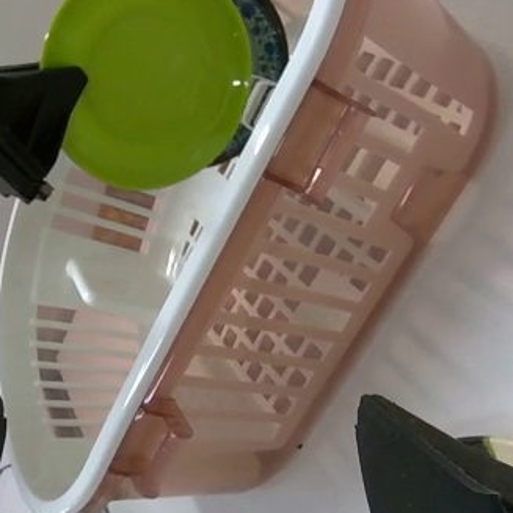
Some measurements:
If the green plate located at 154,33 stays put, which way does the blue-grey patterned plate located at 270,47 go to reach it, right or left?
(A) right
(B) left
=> B
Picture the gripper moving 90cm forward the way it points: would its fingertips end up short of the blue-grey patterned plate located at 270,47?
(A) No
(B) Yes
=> A
